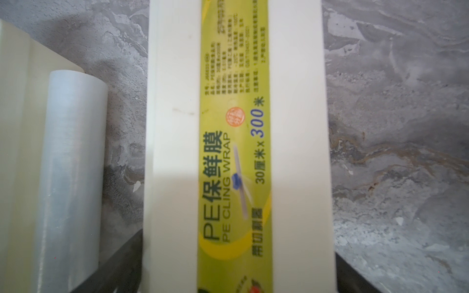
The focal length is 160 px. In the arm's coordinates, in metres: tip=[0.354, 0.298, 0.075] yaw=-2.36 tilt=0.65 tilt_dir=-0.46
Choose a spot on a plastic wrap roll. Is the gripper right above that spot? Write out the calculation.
Plastic wrap roll: pixel (70, 183)
Where the gripper would land: (226, 238)
Error right in the image: about -0.153 m
Error up in the image: about 0.023 m
Image right, in the arm's axes = (cos(yaw), sin(yaw)) = (cos(-2.36), sin(-2.36)) = (-0.710, -0.704)
Image up, in the arm's axes = (-sin(yaw), cos(yaw)) = (0.704, -0.710)
Move = error right * image right + error up * image up = -0.153 * (-0.710, -0.704) + 0.023 * (0.704, -0.710) = (0.125, 0.091) m
Goal = tip + move = (0.354, 0.298) + (0.125, 0.091) = (0.479, 0.389) m
Distance to move = sqrt(0.125^2 + 0.091^2) = 0.155 m
Lined up (within 0.02 m)? 0.155 >= 0.02, so no
